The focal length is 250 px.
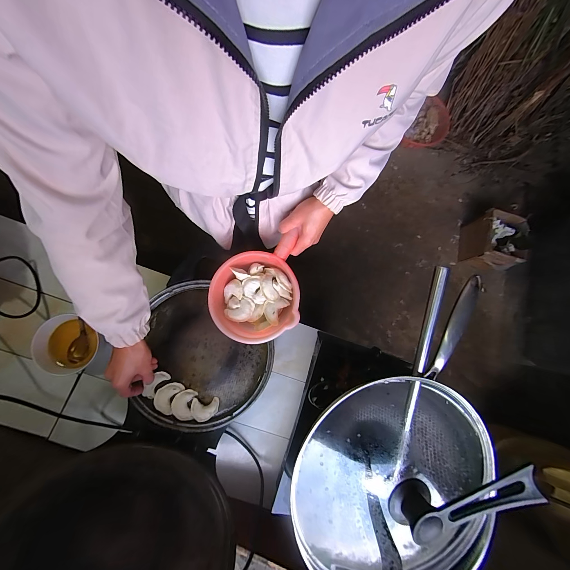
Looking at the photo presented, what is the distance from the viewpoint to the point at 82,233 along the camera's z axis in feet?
1.01

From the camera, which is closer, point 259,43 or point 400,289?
point 259,43

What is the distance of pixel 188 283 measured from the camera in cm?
59.7

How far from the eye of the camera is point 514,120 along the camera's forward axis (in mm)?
1485

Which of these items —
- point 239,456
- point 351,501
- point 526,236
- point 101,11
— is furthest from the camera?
point 526,236

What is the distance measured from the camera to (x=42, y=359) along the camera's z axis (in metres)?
0.53

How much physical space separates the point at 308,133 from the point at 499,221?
1.56 m

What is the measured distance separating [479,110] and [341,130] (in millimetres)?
1957

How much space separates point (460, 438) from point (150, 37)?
0.68m

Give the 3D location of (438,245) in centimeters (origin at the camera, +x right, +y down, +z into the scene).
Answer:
(93.9, -24.1, 154.8)

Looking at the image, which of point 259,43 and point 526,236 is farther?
point 526,236

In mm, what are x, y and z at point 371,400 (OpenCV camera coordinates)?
(182, 241, 530)

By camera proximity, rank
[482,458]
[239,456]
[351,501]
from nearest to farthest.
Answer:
[351,501] < [482,458] < [239,456]

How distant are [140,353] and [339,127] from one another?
478mm

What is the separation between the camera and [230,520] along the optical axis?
41.8 cm

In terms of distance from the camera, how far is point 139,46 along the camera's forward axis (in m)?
0.18

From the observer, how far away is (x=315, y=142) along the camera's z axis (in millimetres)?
263

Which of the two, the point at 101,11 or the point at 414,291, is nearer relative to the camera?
the point at 101,11

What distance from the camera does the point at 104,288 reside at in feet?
1.21

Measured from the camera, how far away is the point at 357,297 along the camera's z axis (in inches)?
56.99

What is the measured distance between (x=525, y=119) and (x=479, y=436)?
6.292 ft

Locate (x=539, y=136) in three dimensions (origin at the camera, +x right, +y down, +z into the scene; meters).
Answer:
(1.463, -0.851, 1.452)

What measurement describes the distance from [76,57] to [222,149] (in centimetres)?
12.0
